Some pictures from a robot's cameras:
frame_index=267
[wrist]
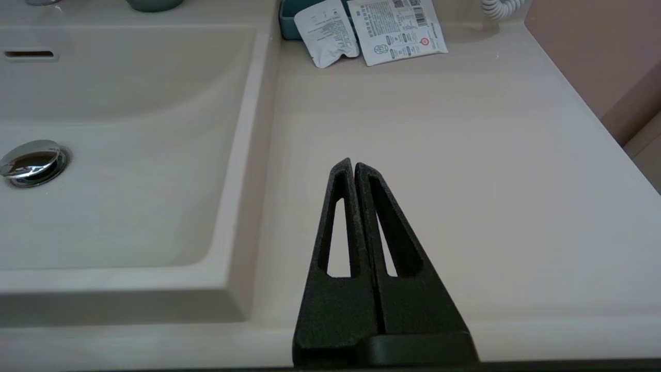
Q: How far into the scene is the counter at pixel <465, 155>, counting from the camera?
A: Approximately 34.6 centimeters.
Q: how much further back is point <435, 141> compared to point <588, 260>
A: Approximately 8.3 centimeters.
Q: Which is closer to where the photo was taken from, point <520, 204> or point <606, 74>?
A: Point <520, 204>.
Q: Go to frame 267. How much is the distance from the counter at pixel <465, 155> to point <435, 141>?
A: Approximately 3.4 centimeters.
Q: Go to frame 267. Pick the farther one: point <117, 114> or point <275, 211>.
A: Point <117, 114>.
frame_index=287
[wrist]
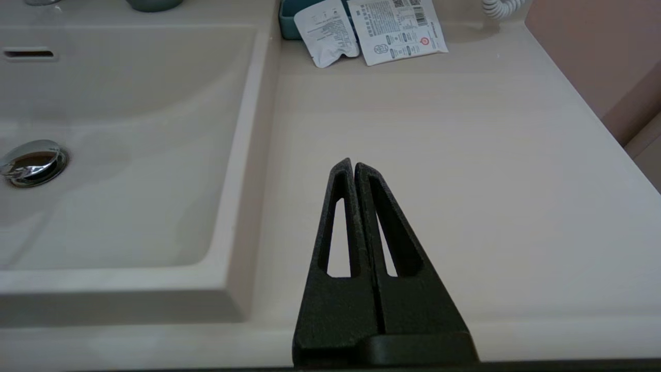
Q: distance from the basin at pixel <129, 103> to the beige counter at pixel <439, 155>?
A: Approximately 40.4 centimeters.
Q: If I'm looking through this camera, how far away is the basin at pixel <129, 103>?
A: Approximately 44.0 centimeters.
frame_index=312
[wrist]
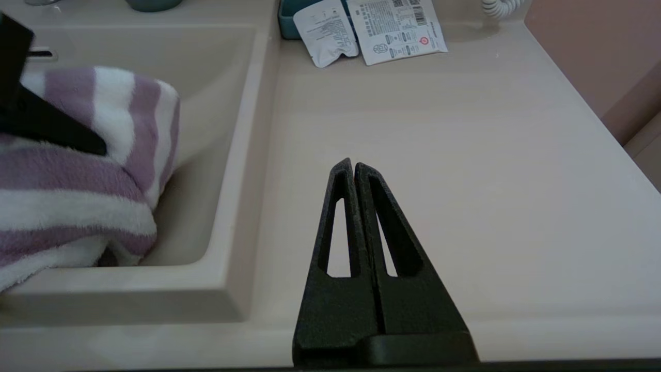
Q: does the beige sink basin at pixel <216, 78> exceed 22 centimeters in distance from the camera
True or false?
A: True.
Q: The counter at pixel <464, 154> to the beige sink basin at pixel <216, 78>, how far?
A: Approximately 31.7 centimeters.
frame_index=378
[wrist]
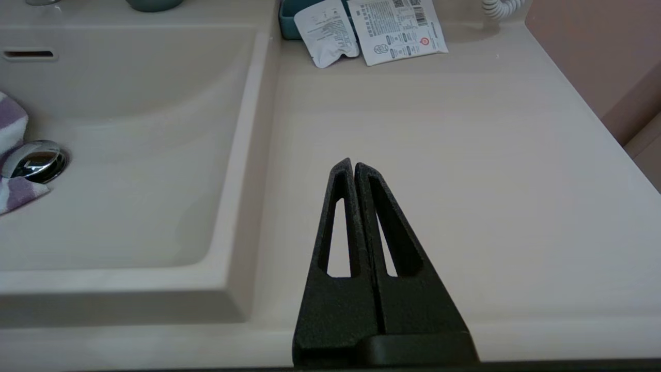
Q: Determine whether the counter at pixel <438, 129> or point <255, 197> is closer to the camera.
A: Point <255, 197>.
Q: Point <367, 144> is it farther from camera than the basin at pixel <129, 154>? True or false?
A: False.
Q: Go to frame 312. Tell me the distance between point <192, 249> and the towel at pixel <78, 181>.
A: Approximately 13.0 centimeters.
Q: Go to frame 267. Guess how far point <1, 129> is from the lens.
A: Approximately 44.2 centimeters.
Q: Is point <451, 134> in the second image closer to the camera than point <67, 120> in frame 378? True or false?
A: True.
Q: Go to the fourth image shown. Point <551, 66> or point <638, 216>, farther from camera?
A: Point <551, 66>.
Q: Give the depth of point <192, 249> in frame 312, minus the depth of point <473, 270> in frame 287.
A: 4.6 centimeters.
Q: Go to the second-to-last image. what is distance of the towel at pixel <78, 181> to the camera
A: Approximately 20.4 centimeters.
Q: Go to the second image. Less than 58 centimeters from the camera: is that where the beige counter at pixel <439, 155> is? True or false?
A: True.
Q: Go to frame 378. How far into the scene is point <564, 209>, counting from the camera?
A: Approximately 30.4 centimeters.
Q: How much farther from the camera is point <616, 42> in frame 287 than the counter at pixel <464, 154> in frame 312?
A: 24.1 centimeters.
